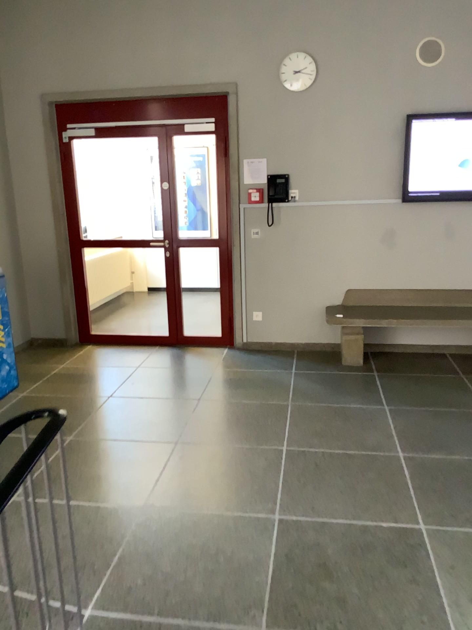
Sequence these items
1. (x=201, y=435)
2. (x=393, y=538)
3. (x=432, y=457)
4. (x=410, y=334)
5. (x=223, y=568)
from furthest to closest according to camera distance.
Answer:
(x=410, y=334) > (x=201, y=435) > (x=432, y=457) > (x=393, y=538) > (x=223, y=568)

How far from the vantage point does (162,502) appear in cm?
269

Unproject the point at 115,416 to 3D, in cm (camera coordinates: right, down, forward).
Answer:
(-85, 77, 369)

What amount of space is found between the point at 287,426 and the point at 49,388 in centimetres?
200

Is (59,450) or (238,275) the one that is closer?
(59,450)

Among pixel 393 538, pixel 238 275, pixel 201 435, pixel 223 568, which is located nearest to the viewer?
pixel 223 568

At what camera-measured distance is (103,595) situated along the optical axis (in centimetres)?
208

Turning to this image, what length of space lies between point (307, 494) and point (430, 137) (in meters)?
3.25

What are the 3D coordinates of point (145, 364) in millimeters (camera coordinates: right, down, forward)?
(-822, 512, 4727)

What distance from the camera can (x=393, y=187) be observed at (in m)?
4.63

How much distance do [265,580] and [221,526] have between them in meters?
0.40

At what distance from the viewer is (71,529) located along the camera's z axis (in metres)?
2.47

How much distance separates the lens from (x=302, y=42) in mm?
4492

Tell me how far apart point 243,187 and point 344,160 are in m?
0.94

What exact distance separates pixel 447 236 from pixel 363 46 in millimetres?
1791

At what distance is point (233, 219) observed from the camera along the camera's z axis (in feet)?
16.0

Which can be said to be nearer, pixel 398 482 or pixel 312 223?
pixel 398 482

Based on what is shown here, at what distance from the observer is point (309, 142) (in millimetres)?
4656

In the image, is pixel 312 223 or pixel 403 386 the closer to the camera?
pixel 403 386

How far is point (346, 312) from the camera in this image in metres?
4.77

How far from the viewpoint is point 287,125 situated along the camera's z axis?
15.2ft

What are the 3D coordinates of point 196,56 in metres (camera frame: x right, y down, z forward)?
(-0.34, -2.26, 4.65)

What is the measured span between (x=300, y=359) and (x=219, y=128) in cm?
226
